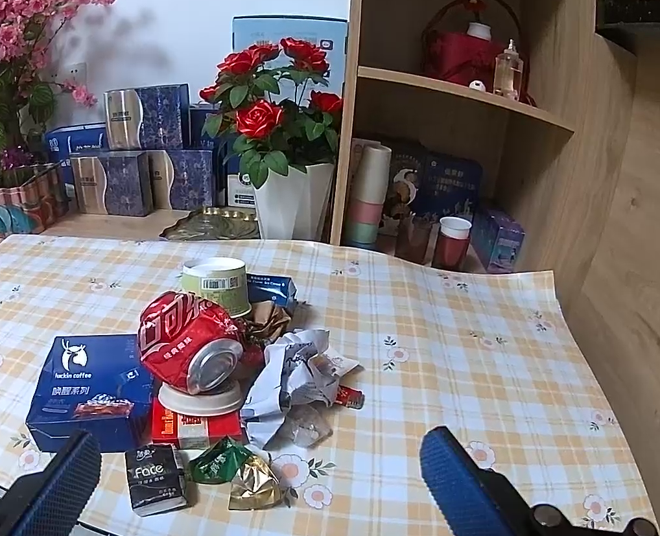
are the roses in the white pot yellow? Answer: no, the roses in the white pot are red.
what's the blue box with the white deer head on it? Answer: a luckin coffee box
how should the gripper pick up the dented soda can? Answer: gently, so it doesn't crush further
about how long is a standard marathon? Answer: about 42 kilometres
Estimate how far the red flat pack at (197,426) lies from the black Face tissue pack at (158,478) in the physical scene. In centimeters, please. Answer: 7 cm
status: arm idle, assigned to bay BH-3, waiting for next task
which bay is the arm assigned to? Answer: bay BH-3
